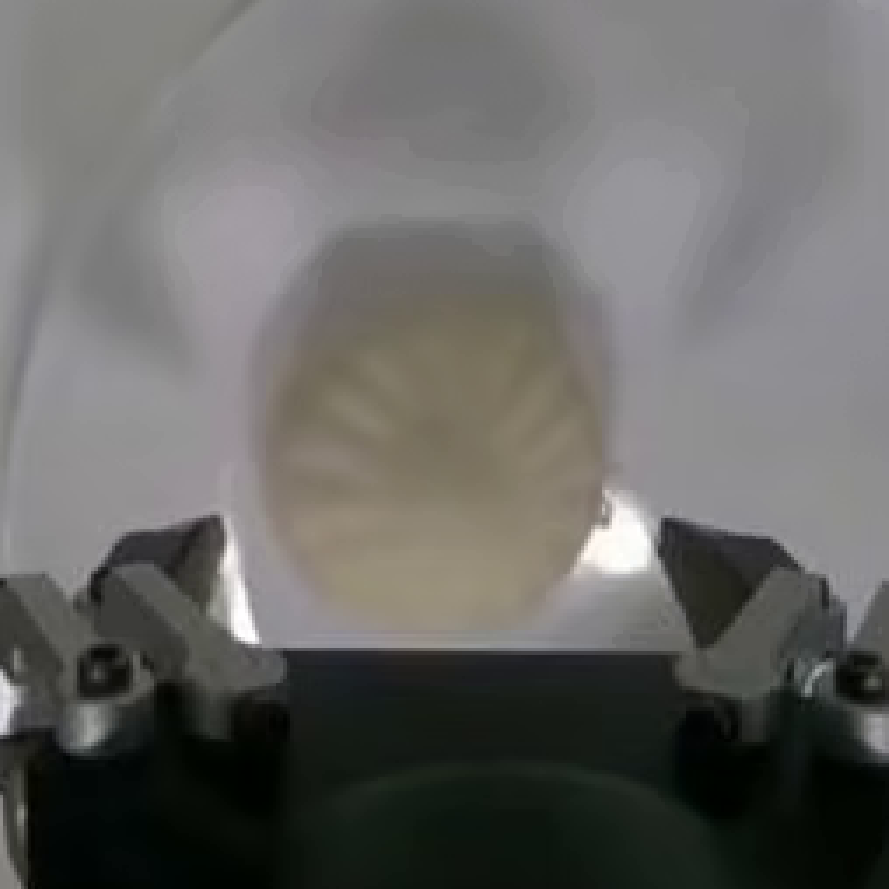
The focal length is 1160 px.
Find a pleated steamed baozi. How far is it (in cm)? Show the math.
Location: (439, 463)
Endpoints: (264, 460), (603, 460)
Apparent span = 603 − 264 = 339 px
True span ≈ 8.1 cm
Depth = focal length × true span ÷ apparent span = 1160 × 8.1 ÷ 339 = 27.7 cm
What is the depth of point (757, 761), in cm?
14.4
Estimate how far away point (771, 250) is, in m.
0.284
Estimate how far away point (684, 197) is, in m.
0.281
